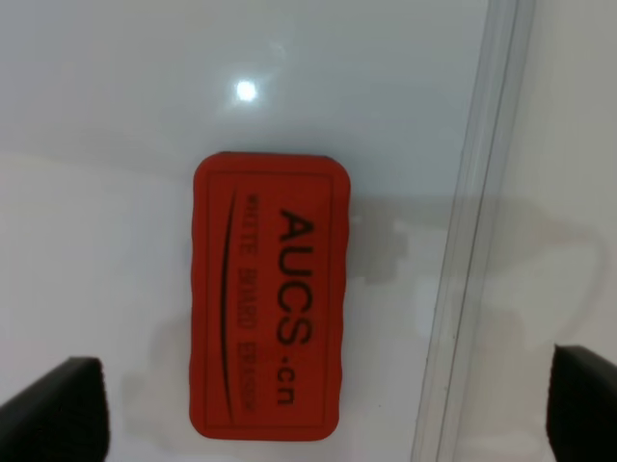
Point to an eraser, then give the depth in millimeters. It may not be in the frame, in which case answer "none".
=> [268, 293], 221 millimeters
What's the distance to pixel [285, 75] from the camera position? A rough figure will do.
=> 229 millimeters
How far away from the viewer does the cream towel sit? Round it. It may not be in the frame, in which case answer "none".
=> none
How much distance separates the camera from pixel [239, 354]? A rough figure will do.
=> 223 millimeters
